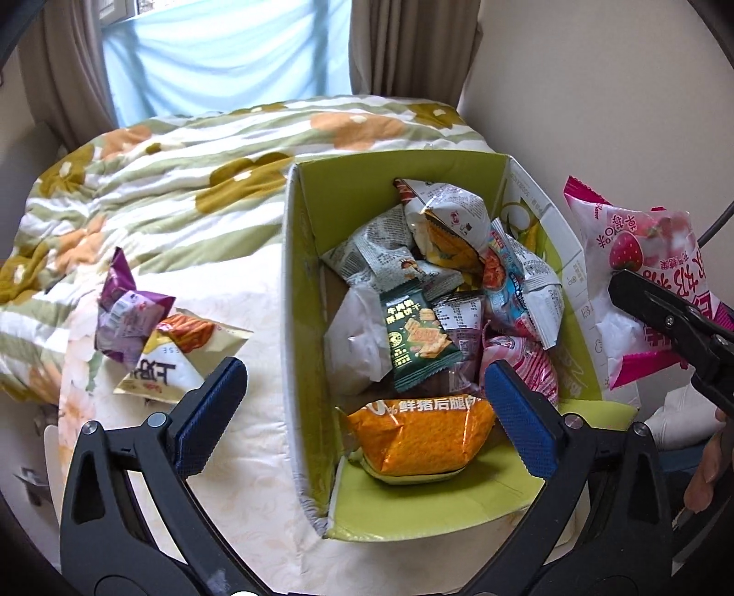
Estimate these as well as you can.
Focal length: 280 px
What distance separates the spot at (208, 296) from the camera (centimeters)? 30.6
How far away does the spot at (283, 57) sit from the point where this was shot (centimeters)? 98.9
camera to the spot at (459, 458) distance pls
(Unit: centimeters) 14.2
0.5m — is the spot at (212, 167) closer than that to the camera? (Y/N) N
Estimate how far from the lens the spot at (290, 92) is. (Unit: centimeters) 114.9
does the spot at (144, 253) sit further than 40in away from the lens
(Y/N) N
